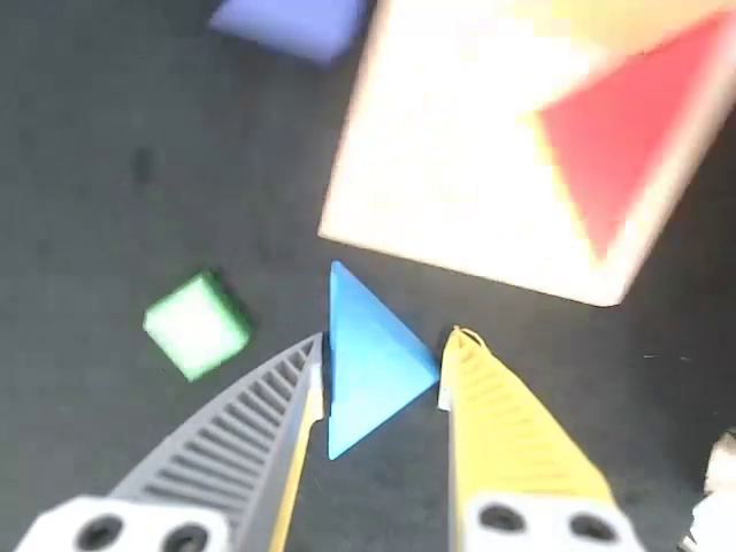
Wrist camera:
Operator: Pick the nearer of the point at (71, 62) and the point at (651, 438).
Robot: the point at (71, 62)
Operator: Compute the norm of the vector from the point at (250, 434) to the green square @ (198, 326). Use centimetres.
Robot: 14.9 centimeters
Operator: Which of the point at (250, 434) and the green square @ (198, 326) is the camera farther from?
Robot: the green square @ (198, 326)
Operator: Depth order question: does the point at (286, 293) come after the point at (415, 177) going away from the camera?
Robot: yes
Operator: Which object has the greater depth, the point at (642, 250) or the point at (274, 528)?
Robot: the point at (642, 250)
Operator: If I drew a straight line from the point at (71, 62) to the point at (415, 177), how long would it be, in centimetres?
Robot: 13.9 centimeters
